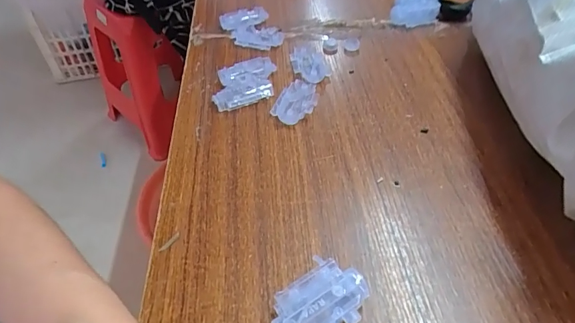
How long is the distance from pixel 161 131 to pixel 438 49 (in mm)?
939

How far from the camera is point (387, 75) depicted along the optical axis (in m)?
0.499

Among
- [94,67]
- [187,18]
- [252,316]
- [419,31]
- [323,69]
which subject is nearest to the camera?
[252,316]

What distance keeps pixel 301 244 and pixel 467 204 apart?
153 mm

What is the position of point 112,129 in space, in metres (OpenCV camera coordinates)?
(-0.614, -0.113, 1.442)

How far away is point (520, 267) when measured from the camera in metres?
0.320

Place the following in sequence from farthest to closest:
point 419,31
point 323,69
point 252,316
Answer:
point 419,31 > point 323,69 > point 252,316

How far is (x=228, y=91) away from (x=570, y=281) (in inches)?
14.34

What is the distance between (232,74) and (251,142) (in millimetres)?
114

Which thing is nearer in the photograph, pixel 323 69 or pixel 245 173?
pixel 245 173

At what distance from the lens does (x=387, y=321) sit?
0.971 ft

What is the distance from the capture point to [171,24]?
1052 millimetres

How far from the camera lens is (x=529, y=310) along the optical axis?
298 mm

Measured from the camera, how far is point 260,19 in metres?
0.589

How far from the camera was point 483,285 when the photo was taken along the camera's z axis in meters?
0.313

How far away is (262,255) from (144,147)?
114.6 centimetres

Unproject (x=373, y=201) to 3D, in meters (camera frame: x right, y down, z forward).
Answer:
(0.077, 0.036, 0.366)

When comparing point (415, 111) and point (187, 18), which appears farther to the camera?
point (187, 18)

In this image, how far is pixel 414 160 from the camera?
40.1cm

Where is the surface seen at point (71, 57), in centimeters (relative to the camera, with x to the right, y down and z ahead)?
(-76.9, -37.2, 146.7)

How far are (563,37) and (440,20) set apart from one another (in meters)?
0.294

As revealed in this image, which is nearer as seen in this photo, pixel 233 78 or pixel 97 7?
pixel 233 78

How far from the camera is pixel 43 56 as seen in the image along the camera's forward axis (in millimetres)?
1473
